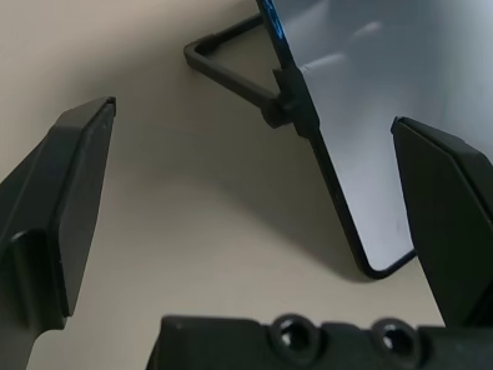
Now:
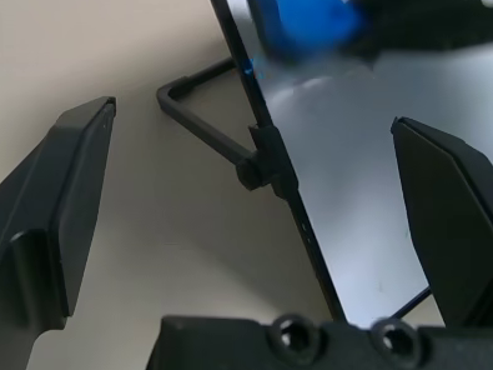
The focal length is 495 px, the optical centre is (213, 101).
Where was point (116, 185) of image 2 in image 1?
[147, 135]
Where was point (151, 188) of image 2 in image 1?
[180, 137]
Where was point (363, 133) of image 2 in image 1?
[384, 77]
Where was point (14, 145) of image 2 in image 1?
[51, 99]
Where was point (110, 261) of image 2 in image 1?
[143, 204]
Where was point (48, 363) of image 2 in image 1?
[87, 293]
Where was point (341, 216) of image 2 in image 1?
[362, 157]
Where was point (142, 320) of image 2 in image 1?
[174, 257]
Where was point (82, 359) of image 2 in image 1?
[119, 291]
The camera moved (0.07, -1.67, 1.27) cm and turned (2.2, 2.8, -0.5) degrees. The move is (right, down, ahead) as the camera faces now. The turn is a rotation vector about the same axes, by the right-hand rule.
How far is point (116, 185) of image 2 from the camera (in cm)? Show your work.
In image 1: (147, 135)
Lens distortion: small
Corrected for the turn = (147, 135) rotated by (-2.2, -2.8, 0.5) degrees = (122, 154)
Disparity in y = 154 - 185 = -31 px
Pixels from centre = 154 - 101 = 53 px
Depth = (focal length * move down - pixels from centre * move ahead) / disparity = (495 * (-1.67) - 53 * 1.27) / (-31) = (-826.65 - 67.31) / (-31) = -893.96 / (-31) = 28.8 cm
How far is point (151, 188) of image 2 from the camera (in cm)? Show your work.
In image 1: (180, 137)
Lens distortion: small
Corrected for the turn = (180, 137) rotated by (-2.2, -2.8, 0.5) degrees = (155, 156)
Disparity in y = 156 - 188 = -32 px
Pixels from centre = 156 - 101 = 55 px
Depth = (focal length * move down - pixels from centre * move ahead) / disparity = (495 * (-1.67) - 55 * 1.27) / (-32) = (-826.65 - 69.85) / (-32) = -896.5 / (-32) = 28.0 cm
